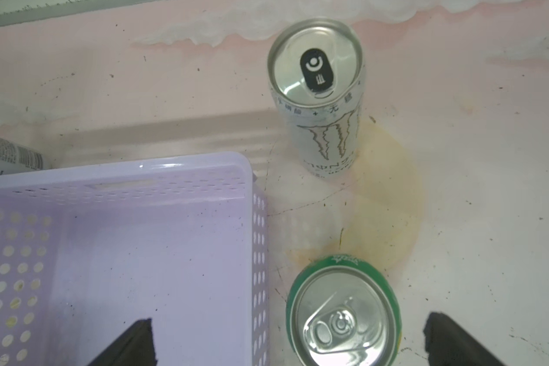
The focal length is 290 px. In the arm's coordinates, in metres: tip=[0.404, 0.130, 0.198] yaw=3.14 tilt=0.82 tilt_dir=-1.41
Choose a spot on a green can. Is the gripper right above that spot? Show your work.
Green can: pixel (345, 321)
Where the gripper would land: (310, 311)
Error right in the picture ≈ 0.018 m
Error up in the picture ≈ -0.004 m
Picture right, in the arm's axes = (cos(yaw), sin(yaw)) = (cos(3.14), sin(3.14)) = (-1.000, 0.002)
Picture up, in the arm's axes = (-sin(yaw), cos(yaw)) = (-0.002, -1.000)
Move = error right · picture right + error up · picture up = 0.018 · (-1.000, 0.002) + (-0.004) · (-0.002, -1.000) = (-0.018, 0.004) m
Target = tip + move = (0.404, 0.130) + (-0.018, 0.004) = (0.386, 0.134) m
Distance to move = √((-0.018)² + 0.004²) = 0.018 m
Lined up (within 0.02 m)? 0.018 < 0.02, so yes
